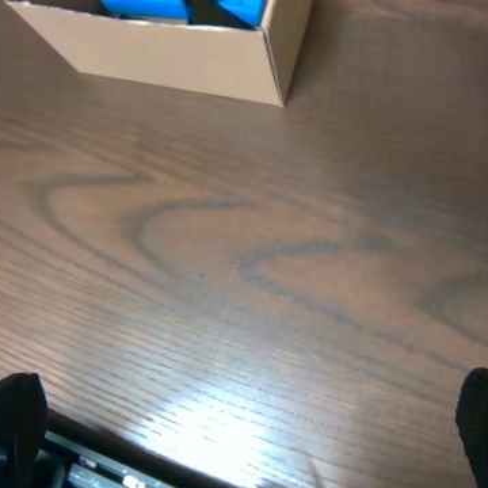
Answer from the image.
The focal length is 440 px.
The sideways and vertical offset from the gripper's axis to the box at 233,63 is 1.1 cm left and 5.8 cm up.
Projected onto the approach axis, the distance from the fingertips to the box at 233,63 comes to 25.3 cm.
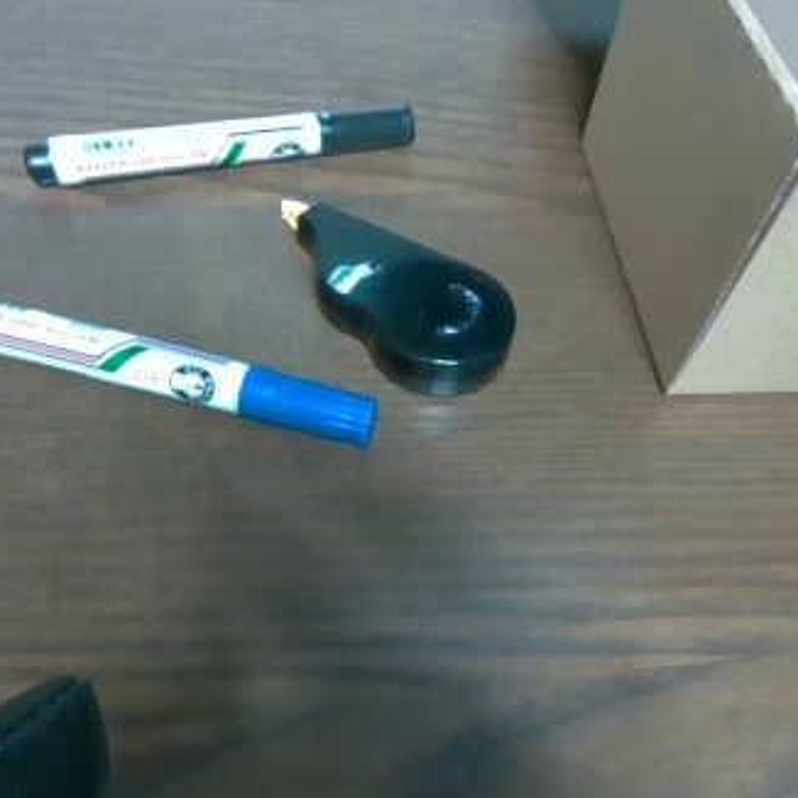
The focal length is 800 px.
The sideways and vertical offset from the gripper's axis to the smooth white cylindrical whiteboard marker at 74,160 is 13.2 cm left and 4.0 cm up.
Projected onto the approach axis, the distance from the fingertips to the smooth white cylindrical whiteboard marker at 74,160 comes to 21.2 cm.
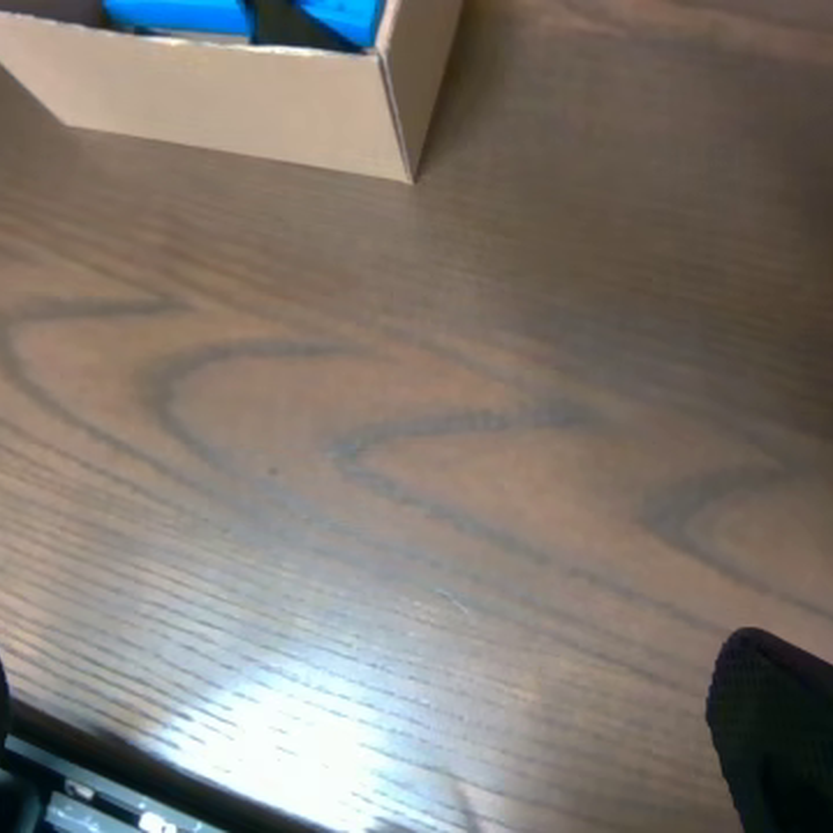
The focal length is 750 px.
The sideways and vertical offset from the gripper's axis to the box at 318,107 is 1.4 cm left and 5.8 cm up.
Projected onto the approach axis, the distance from the fingertips to the box at 318,107 comes to 25.4 cm.
